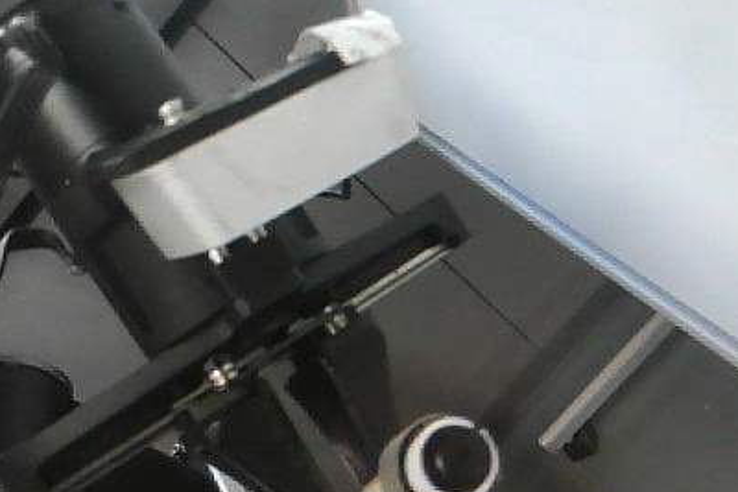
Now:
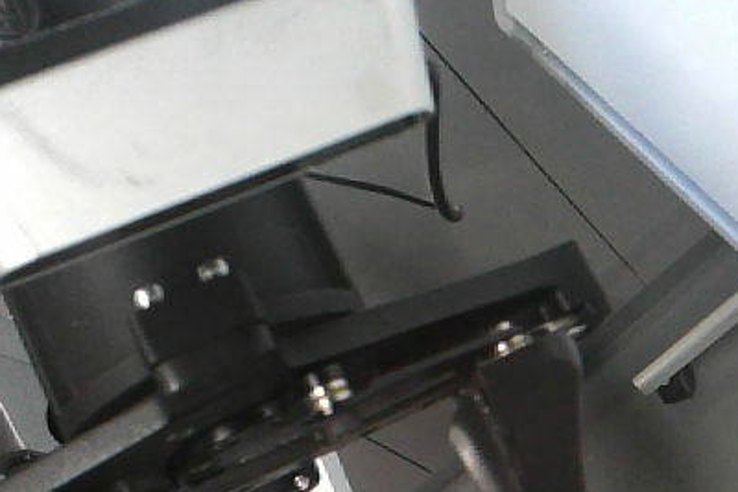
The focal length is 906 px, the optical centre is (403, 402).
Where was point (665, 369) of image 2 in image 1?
[567, 426]
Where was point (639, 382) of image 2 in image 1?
[544, 441]
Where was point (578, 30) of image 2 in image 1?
[442, 94]
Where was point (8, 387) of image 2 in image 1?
out of view
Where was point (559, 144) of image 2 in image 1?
hidden
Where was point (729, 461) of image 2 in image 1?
out of view
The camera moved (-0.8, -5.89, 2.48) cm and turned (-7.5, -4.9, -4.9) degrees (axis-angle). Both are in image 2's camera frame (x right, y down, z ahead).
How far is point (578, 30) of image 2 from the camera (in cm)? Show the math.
Same point in image 1: (442, 94)
Lens distortion: small
Without the rotation = (442, 94) rotated by (7.5, 4.9, 4.9) degrees = (558, -40)
Disparity in y = -40 - 30 = -70 px
Pixels from centre = -40 - 402 = -442 px
Depth = (focal length * move down - pixels from centre * move ahead) / disparity = (906 * (-5.89) - (-442) * 2.48) / (-70) = (-5336.34 - (-1096.16)) / (-70) = -4240.18 / (-70) = 60.6 cm
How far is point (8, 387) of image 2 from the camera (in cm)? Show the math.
Same point in image 1: out of view, so can't triangulate
Depth ≈ 44.1 cm
